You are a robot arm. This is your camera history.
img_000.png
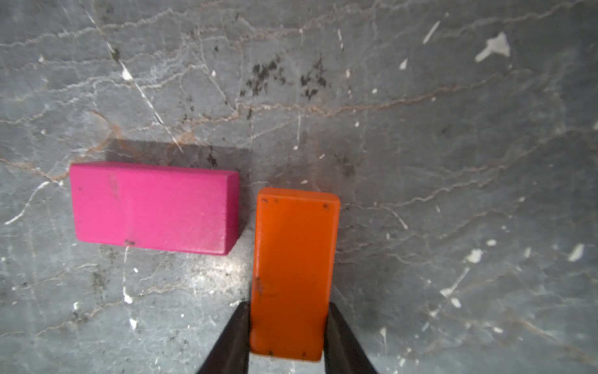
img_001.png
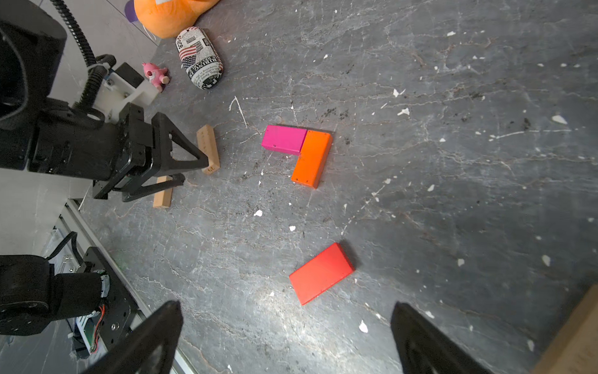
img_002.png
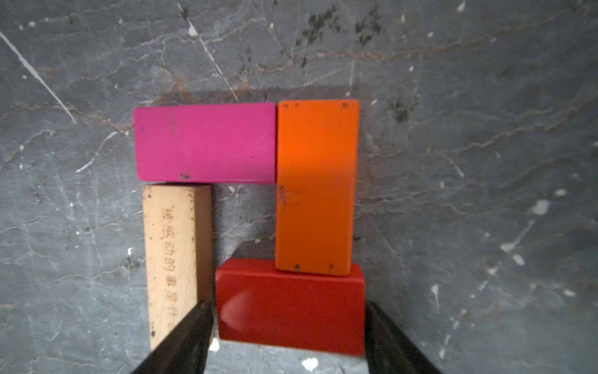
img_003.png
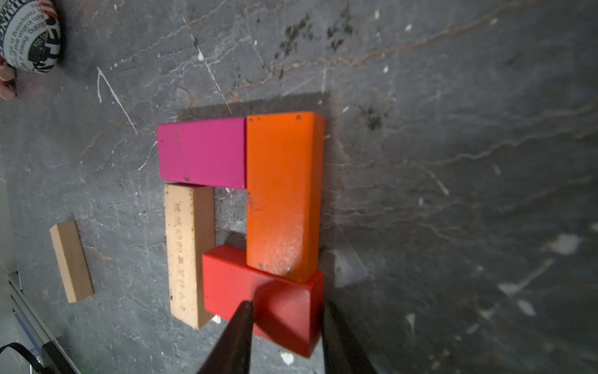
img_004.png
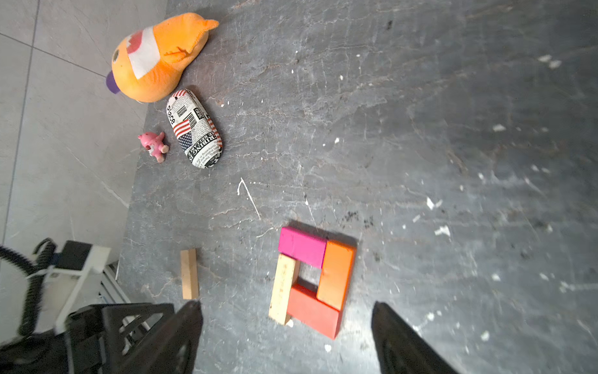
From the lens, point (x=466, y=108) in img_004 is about 19.8 centimeters away.
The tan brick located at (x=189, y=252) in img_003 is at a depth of 11.3 centimeters.
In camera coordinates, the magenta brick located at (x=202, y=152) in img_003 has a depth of 10.0 centimeters.
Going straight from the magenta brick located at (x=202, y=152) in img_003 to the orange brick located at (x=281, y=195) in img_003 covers 4.5 centimeters.
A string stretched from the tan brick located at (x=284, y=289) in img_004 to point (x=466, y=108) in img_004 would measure 25.1 centimeters.
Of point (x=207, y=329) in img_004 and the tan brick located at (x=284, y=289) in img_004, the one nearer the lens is the tan brick located at (x=284, y=289) in img_004.
